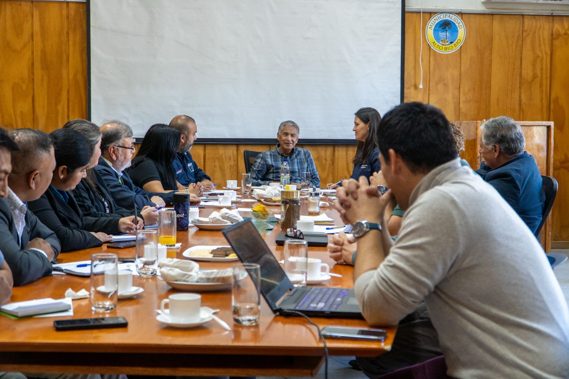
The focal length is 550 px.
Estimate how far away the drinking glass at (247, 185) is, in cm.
453.5
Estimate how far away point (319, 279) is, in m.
1.643
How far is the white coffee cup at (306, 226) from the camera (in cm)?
247.7
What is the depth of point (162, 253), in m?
1.865
